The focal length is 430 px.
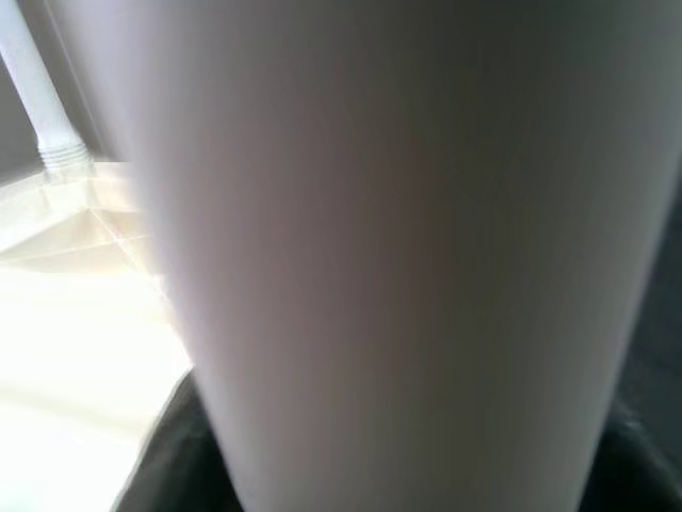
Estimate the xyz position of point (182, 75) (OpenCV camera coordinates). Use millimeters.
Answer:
(-17, -19, 46)

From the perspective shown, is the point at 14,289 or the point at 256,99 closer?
the point at 256,99

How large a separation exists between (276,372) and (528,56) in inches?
1.74

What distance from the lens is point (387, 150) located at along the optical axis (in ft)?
0.133

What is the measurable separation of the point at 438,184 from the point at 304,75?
1.6cm

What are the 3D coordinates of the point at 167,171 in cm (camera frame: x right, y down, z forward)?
(-2.2, -1.0, 5.4)

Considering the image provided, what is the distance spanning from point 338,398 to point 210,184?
30 mm

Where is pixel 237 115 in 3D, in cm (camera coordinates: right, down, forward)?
(-1.1, -1.4, 4.4)

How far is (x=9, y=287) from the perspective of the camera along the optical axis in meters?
0.270

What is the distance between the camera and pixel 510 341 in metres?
0.049

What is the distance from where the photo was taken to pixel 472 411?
52 mm

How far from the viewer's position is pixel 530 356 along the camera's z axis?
5.1 cm

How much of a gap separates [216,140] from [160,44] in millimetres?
11

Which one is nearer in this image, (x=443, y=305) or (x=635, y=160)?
(x=443, y=305)

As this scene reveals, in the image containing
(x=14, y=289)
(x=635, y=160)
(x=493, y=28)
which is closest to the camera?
(x=493, y=28)

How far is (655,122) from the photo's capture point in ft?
0.228

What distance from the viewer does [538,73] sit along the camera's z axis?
0.129ft

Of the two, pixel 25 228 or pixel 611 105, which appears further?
pixel 25 228

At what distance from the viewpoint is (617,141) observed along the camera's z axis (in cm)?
6.1

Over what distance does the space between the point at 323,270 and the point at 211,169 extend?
0.017 metres

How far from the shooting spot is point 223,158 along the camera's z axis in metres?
0.047

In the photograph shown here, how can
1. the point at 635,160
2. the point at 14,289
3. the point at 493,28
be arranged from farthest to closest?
the point at 14,289
the point at 635,160
the point at 493,28
